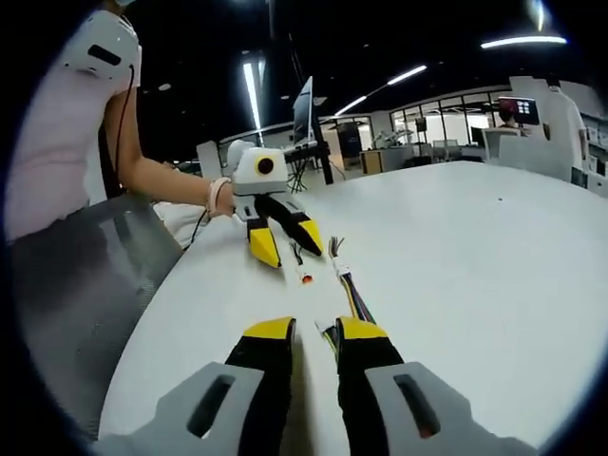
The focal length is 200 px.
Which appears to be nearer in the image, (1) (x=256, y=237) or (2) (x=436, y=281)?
(2) (x=436, y=281)

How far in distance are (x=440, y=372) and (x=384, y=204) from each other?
31.7cm

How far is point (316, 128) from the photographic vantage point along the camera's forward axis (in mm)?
671

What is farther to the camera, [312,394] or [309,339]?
[309,339]

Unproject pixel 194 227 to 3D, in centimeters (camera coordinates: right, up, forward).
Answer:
(-54.0, 1.7, 81.6)

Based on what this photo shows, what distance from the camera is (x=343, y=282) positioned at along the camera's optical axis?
0.558 feet

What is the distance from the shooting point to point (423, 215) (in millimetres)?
273

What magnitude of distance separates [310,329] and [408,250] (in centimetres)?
13.2

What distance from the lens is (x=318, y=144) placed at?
0.676 meters

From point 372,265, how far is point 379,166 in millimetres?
5289

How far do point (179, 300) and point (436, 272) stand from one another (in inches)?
10.79

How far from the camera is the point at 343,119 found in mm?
5548

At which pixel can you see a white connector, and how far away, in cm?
[339,268], 18.7 cm

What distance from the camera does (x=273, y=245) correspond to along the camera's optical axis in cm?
20.1

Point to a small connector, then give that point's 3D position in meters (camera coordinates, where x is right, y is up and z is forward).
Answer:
(304,276), at (-0.007, -0.045, 0.195)

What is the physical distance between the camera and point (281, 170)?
0.269 meters

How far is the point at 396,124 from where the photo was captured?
5490 mm

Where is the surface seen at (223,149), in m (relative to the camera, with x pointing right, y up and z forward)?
(-2.626, 2.454, 5.267)

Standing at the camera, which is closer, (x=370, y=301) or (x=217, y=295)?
(x=370, y=301)
